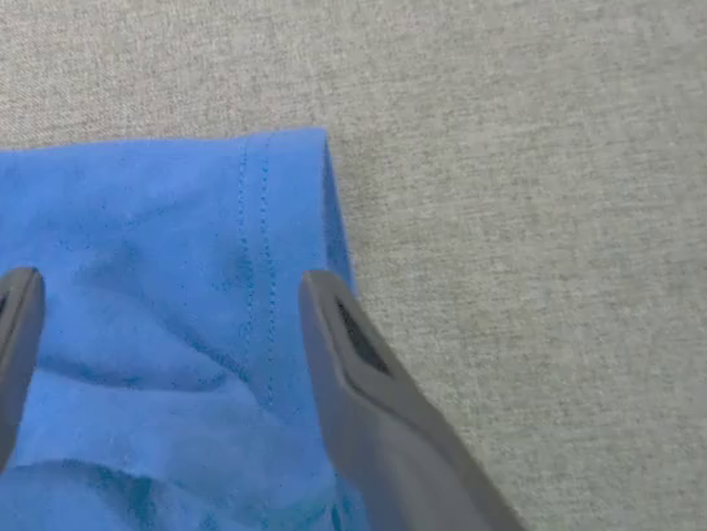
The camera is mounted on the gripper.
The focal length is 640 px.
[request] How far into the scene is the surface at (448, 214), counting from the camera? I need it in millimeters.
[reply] 168 mm
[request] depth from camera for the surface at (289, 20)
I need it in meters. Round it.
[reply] 0.18 m
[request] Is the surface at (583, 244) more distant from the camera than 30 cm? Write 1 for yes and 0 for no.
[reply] 0
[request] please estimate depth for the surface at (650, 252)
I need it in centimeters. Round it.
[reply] 17 cm
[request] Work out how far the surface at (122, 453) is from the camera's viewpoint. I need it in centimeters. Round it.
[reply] 13 cm
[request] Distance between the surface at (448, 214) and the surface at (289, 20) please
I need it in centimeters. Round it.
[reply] 7 cm
